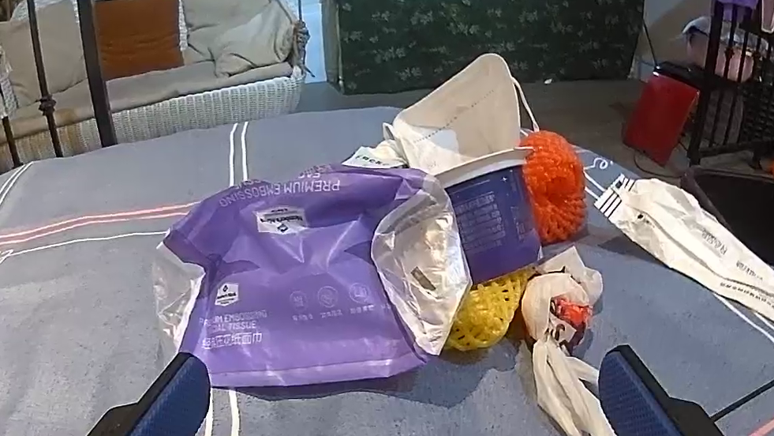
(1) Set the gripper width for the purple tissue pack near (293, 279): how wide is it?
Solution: 9.8 centimeters
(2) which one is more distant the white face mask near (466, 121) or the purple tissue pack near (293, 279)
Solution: the white face mask
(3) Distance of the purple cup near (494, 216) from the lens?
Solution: 23.7 centimeters
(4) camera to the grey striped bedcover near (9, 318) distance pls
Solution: 24.4 centimeters
